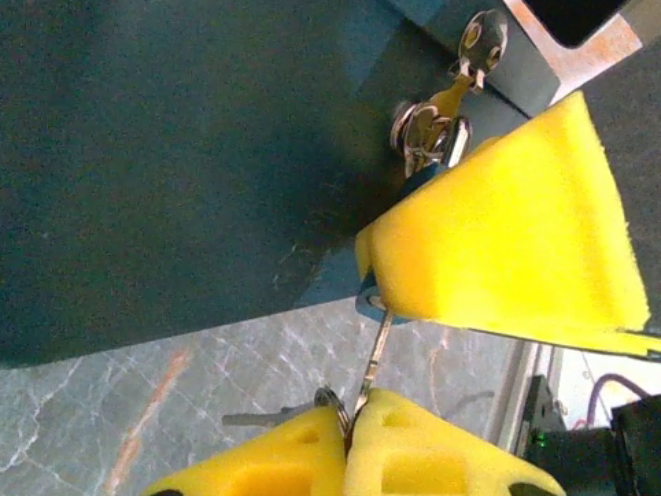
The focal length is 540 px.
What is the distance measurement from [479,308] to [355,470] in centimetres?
3.2

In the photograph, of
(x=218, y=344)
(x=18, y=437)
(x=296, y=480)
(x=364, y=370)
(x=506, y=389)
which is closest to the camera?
(x=296, y=480)

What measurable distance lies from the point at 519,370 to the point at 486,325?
0.448 metres

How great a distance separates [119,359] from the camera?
17.7cm

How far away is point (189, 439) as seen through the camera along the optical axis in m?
0.190

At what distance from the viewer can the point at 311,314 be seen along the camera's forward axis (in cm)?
26.5

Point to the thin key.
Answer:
(376, 352)

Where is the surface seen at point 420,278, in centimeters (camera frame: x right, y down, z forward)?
(1.5, 0.5, 9.0)

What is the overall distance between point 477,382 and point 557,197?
1.168 feet

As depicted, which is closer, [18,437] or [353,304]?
[18,437]

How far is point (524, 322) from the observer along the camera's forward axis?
8.1 centimetres

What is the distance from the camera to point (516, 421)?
17.92 inches

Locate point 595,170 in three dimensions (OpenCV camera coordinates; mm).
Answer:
(40, -12, 80)

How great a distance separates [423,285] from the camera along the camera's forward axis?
9.0 cm

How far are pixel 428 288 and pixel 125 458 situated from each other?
127mm

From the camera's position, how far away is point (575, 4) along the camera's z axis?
0.449 ft

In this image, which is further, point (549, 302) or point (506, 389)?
point (506, 389)

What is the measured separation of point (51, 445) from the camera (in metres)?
0.153
